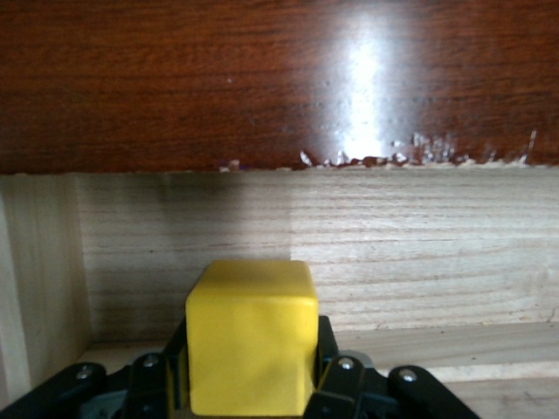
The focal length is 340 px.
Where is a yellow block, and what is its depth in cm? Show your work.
Position in the image: (251, 309)
Edge pixels: (188, 338), (316, 338)
Apparent span = 316 − 188 = 128 px
True span ≈ 4.9 cm
Distance from the camera = focal length × true span / apparent span = 340 × 4.9 / 128 = 13.0 cm
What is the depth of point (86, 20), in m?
0.094
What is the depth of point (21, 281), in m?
0.140
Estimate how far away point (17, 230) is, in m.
0.139
